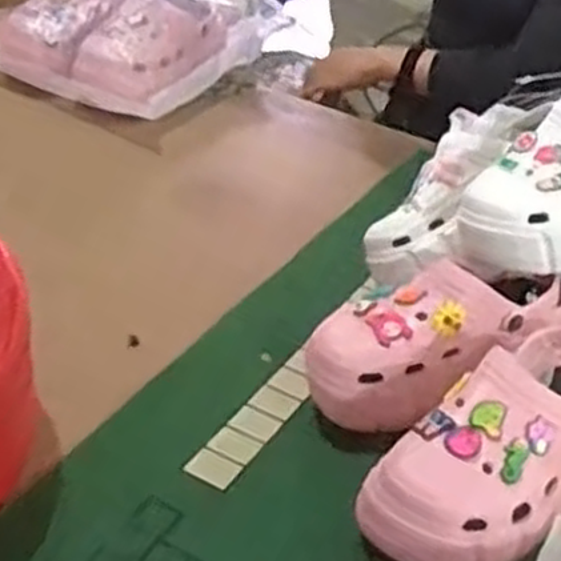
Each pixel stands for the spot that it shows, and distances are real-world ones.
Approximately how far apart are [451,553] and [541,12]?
96.4 centimetres

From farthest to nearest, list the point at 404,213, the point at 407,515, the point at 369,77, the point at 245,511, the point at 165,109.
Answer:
1. the point at 369,77
2. the point at 165,109
3. the point at 404,213
4. the point at 245,511
5. the point at 407,515

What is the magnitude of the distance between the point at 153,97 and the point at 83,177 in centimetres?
18.6

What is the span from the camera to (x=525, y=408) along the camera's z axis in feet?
2.243

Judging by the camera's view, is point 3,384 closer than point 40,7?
Yes

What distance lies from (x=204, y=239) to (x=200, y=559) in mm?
439

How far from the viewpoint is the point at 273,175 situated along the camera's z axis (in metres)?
1.181

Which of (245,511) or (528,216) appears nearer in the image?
(245,511)

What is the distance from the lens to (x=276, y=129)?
127.3 centimetres

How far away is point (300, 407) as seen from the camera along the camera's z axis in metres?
0.833

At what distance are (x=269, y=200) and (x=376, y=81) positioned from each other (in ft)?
1.450

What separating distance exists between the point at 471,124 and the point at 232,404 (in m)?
0.362

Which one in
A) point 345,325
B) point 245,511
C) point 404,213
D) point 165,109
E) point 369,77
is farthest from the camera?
point 369,77

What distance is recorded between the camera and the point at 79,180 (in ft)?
3.592

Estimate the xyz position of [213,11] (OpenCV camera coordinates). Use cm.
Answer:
(-9.0, -36.5, 134.7)

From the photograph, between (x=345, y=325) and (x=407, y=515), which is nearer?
(x=407, y=515)

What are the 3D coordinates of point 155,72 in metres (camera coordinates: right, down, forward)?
(-0.156, -0.259, 1.235)

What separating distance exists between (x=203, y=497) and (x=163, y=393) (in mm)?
129

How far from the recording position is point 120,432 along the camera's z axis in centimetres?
78.2

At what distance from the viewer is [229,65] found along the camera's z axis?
4.443 ft

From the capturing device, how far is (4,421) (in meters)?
0.681

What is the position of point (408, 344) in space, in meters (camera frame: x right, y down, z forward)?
(0.103, 0.051, 0.770)

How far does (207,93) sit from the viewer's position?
1304 millimetres
